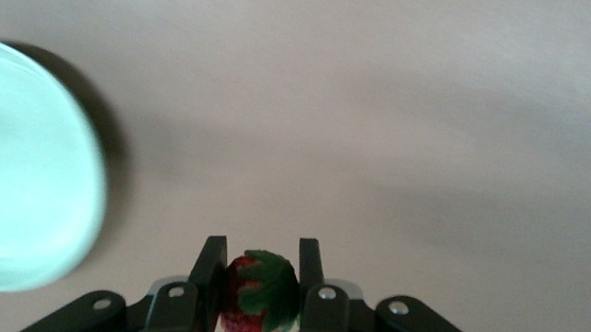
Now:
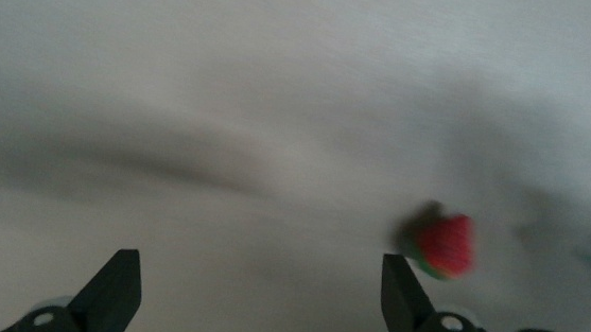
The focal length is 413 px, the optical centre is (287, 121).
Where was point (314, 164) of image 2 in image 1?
[452, 219]
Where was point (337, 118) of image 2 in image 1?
[467, 184]
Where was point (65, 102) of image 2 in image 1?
[279, 188]
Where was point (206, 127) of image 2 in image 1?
[370, 198]
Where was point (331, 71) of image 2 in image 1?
[458, 151]
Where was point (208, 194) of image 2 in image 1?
[375, 244]
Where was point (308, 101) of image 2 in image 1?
[442, 173]
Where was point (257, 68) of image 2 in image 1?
[403, 154]
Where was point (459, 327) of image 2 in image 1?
on the gripper
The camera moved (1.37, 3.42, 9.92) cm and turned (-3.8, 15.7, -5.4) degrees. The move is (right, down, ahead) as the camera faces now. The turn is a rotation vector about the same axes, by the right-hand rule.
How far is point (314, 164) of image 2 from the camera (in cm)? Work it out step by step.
In image 1: (452, 219)
Lens distortion: small
With the camera's turn undone = (452, 219) rotated by (3.8, -15.7, 5.4) degrees = (322, 194)
Parallax in y = 194 - 164 = 30 px
Pixels from centre = 194 - 121 = 73 px
Depth = (focal length × move down - pixels from centre × move ahead) / parallax = (413 × 3.42 - 73 × 9.92) / 30 = (1412.46 - 724.16) / 30 = 688.3 / 30 = 22.9 cm
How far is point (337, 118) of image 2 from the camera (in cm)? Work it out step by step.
In image 1: (467, 184)
Lens distortion: small
With the camera's turn undone = (467, 184) rotated by (3.8, -15.7, 5.4) degrees = (338, 163)
Parallax in y = 163 - 118 = 45 px
Pixels from centre = 163 - 121 = 42 px
Depth = (focal length × move down - pixels from centre × move ahead) / parallax = (413 × 3.42 - 42 × 9.92) / 45 = (1412.46 - 416.64) / 45 = 995.82 / 45 = 22.1 cm
